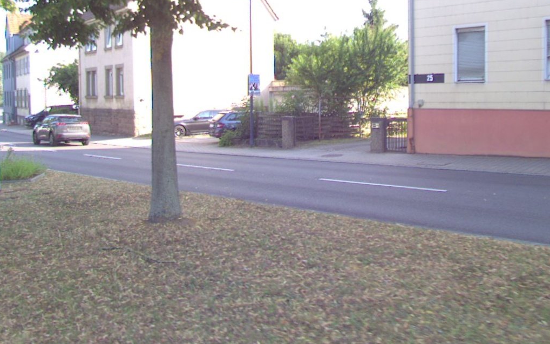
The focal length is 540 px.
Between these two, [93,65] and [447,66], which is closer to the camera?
[447,66]

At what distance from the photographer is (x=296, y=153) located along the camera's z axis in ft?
64.3

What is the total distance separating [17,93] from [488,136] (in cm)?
5240

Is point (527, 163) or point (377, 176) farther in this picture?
point (527, 163)

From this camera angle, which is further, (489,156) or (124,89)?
(124,89)

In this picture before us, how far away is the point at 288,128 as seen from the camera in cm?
2046

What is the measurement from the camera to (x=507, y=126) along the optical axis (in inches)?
582

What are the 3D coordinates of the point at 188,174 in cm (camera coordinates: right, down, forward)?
(-218, 3, 1386)

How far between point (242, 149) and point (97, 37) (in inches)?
549

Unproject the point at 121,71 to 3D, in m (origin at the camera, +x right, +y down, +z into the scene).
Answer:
(-8.93, -5.71, 31.36)

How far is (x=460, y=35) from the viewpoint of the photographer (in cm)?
1555

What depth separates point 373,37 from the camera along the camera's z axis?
2645cm

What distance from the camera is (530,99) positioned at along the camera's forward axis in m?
14.3

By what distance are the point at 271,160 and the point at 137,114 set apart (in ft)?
47.4

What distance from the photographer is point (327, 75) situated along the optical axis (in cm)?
2408

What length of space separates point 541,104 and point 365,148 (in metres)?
6.93

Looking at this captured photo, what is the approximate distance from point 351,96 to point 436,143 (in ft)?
27.7

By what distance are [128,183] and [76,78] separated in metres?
33.4

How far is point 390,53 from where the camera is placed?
78.1 feet

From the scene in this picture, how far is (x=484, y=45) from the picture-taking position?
15.1m

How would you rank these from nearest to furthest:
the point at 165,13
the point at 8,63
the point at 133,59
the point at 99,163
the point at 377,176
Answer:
the point at 165,13 → the point at 377,176 → the point at 99,163 → the point at 133,59 → the point at 8,63

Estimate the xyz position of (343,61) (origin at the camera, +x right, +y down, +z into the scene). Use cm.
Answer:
(299, -464, 2300)

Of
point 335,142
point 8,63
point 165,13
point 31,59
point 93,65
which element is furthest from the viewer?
point 8,63
